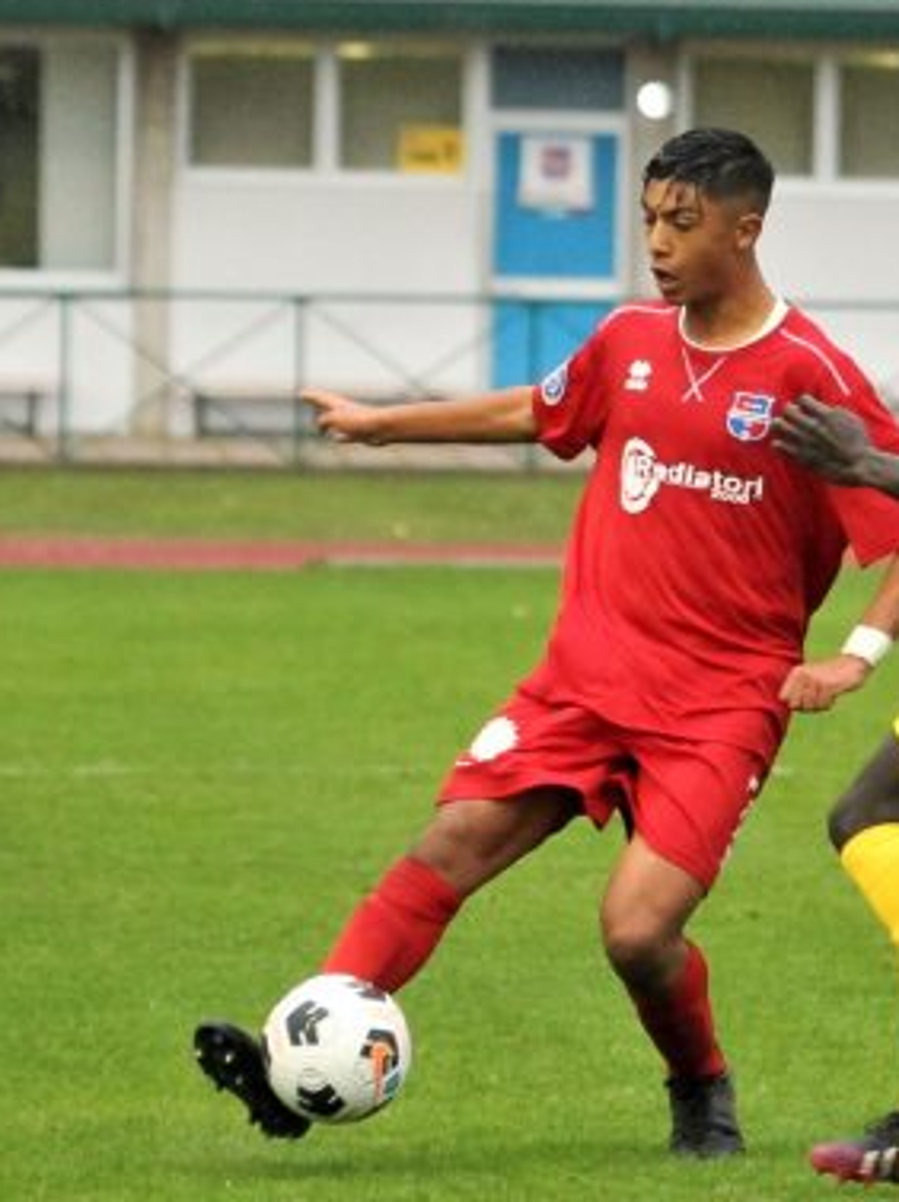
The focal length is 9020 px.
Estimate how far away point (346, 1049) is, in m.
16.187
